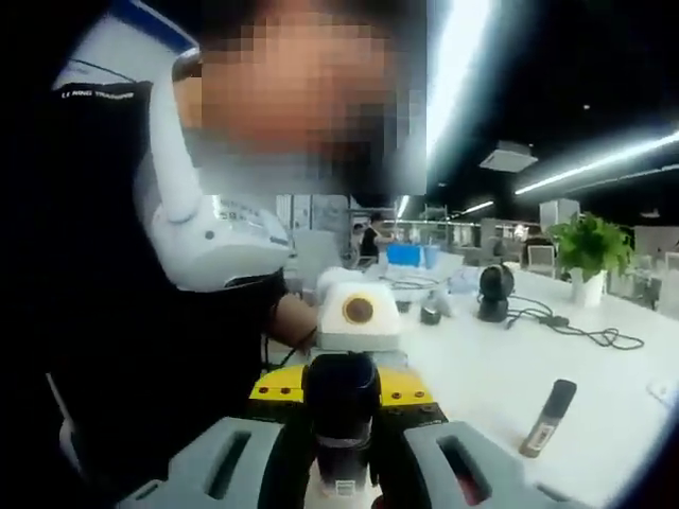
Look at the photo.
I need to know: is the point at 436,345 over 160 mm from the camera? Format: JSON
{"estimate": true}
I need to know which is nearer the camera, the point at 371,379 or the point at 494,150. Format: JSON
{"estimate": "point at 371,379"}
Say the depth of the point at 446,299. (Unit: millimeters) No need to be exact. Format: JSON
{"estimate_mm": 550}
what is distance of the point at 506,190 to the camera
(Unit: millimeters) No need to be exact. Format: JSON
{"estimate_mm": 4106}
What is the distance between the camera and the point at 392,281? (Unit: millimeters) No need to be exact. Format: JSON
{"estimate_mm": 1031}
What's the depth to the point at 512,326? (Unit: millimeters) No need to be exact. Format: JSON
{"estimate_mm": 415}
